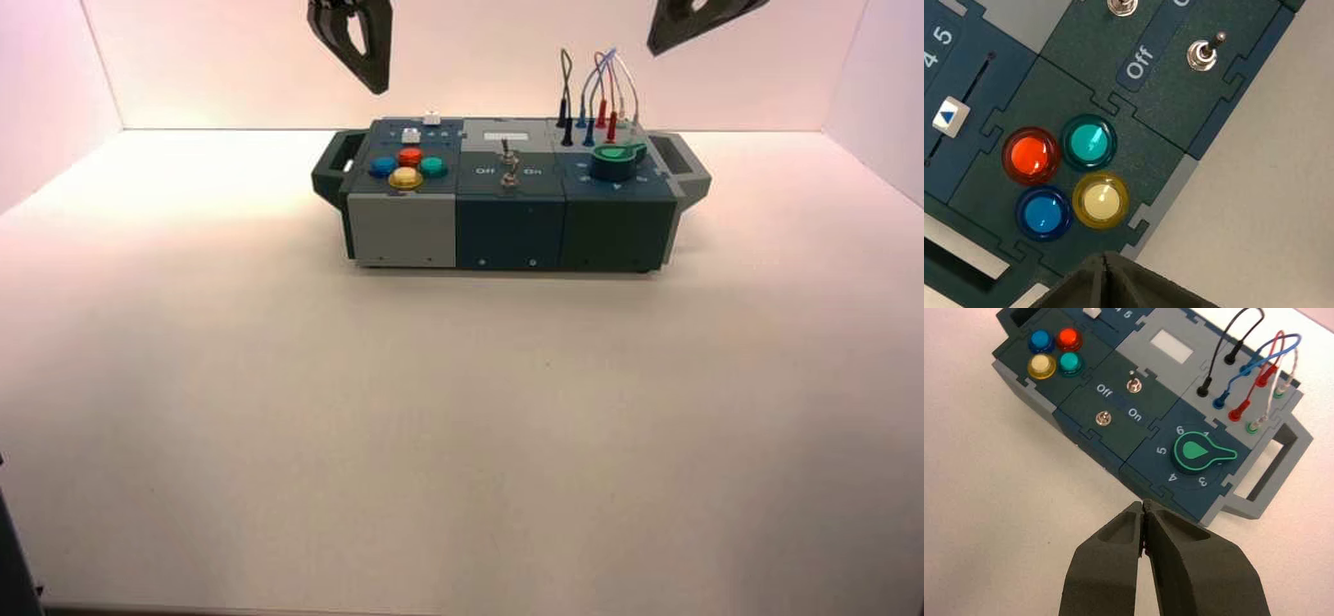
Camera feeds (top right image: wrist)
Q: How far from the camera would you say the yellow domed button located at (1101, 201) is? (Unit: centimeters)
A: 22.4 cm.
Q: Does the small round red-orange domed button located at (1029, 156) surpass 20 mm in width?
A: Yes.
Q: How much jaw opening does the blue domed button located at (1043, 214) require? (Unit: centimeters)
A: 3.1 cm.
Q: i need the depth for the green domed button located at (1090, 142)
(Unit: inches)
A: 8.6 in.
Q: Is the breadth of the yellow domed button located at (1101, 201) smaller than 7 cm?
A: Yes.
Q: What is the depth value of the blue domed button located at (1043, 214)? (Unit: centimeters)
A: 22.4 cm.
